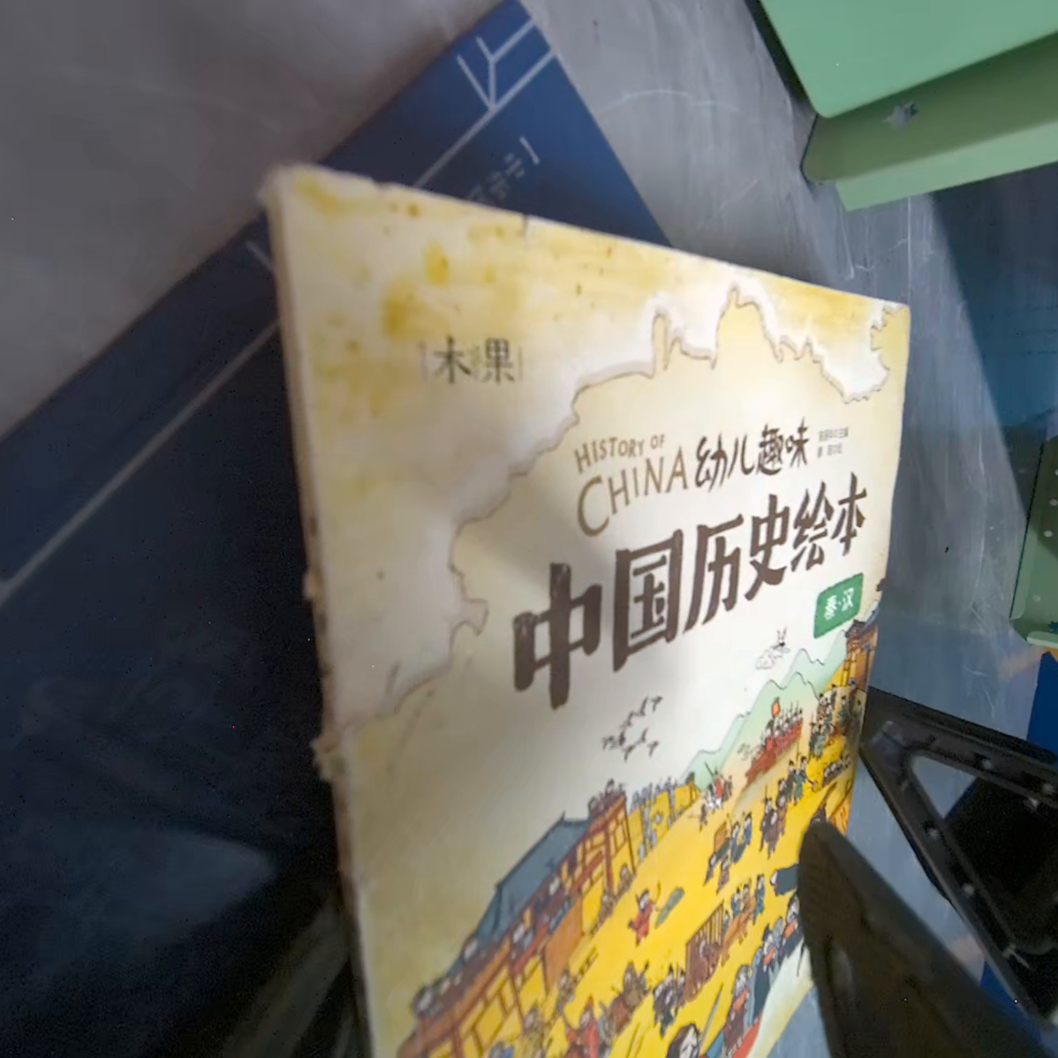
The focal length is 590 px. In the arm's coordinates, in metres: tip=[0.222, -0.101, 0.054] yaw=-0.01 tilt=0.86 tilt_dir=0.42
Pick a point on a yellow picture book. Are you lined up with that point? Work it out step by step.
Yellow picture book: at (598, 425)
Spot straight below the gripper: (556, 826)
Gap right in the picture: about 0.006 m
Gap up in the picture: about 0.064 m
Picture right, in the arm's axes = (cos(yaw), sin(yaw)) = (cos(-0.01), sin(-0.01)) = (1.000, -0.010)
Picture up, in the arm's axes = (-sin(yaw), cos(yaw)) = (0.010, 1.000)
Move = gap right * picture right + gap up * picture up = 0.006 * (1.000, -0.010) + 0.064 * (0.010, 1.000) = (0.007, 0.064) m
New position = tip + move = (0.222, -0.101) + (0.007, 0.064) = (0.229, -0.037) m
Length of the move = sqrt(0.007^2 + 0.064^2) = 0.064 m
Lined up (within 0.02 m)? 0.064 >= 0.02, so no
